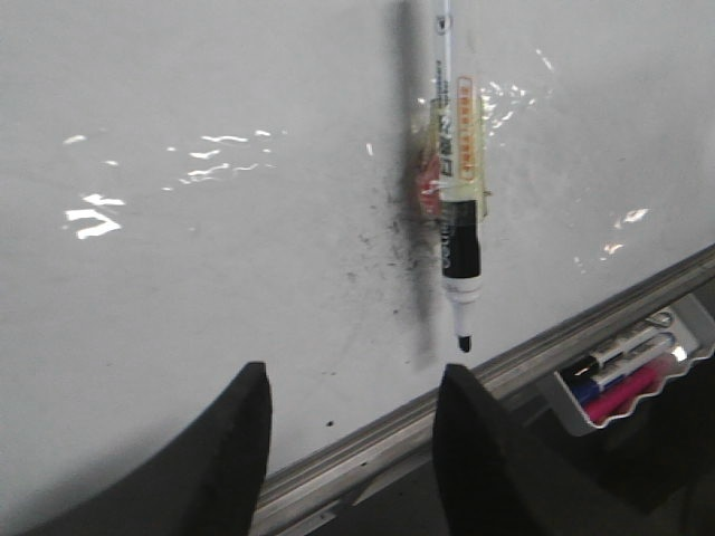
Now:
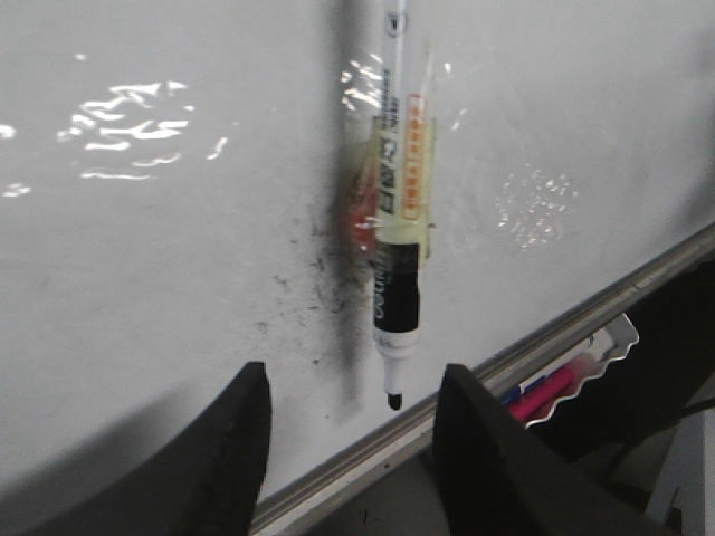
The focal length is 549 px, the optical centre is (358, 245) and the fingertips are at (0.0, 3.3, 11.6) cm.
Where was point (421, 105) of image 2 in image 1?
[468, 85]
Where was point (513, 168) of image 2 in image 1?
[562, 149]
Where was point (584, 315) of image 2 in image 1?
[649, 291]
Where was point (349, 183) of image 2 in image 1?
[415, 158]
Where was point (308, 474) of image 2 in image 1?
[395, 411]
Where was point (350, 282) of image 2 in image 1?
[421, 244]
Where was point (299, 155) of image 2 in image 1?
[374, 137]
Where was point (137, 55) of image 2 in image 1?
[253, 64]
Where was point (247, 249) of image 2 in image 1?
[337, 211]
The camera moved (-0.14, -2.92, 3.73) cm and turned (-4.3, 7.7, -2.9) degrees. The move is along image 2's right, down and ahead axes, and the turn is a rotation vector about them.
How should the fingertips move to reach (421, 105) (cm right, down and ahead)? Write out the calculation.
Same point in image 1: (468, 85)
Lens distortion: small
Corrected for the turn = (468, 85) rotated by (4.3, -7.7, 2.9) degrees = (404, 47)
Disparity in y = 47 - 105 = -58 px
Pixels from centre = 47 - 245 = -198 px
Depth = (focal length × move down - pixels from centre × move ahead) / disparity = (549 × (-2.92) - (-198) × 3.73) / (-58) = (-1603.08 - (-738.54)) / (-58) = -864.54 / (-58) = 14.9 cm
Right of the camera = (x - centre x) × depth / focal length = (421 - 358) × 14.9 / 549 = 1.7 cm
Down from the camera = (y - centre y) × depth / focal length = (105 - 245) × 14.9 / 549 = -3.8 cm
From the fingertips = (right, down, depth) - fingertips = (1.7, -3.8, 14.9) - (0.0, 3.3, 11.6) = (1.7, -7.1, 3.3) cm
Is that point where the fingertips would close? no
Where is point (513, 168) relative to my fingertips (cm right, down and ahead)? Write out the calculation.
Same point in image 1: (562, 149)
Lens distortion: small
Corrected for the turn = (562, 149) rotated by (4.3, -7.7, 2.9) degrees = (489, 119)
Disparity in y = 119 - 168 = -49 px
Pixels from centre = 119 - 245 = -126 px
Depth = (focal length × move down - pixels from centre × move ahead) / disparity = (549 × (-2.92) - (-126) × 3.73) / (-49) = (-1603.08 - (-469.98)) / (-49) = -1133.1 / (-49) = 23.1 cm
Right of the camera = (x - centre x) × depth / focal length = (513 - 358) × 23.1 / 549 = 6.5 cm
Down from the camera = (y - centre y) × depth / focal length = (168 - 245) × 23.1 / 549 = -3.2 cm
From the fingertips = (right, down, depth) - fingertips = (6.5, -3.2, 23.1) - (0.0, 3.3, 11.6) = (6.5, -6.5, 11.5) cm
Is that point where the fingertips would close? no
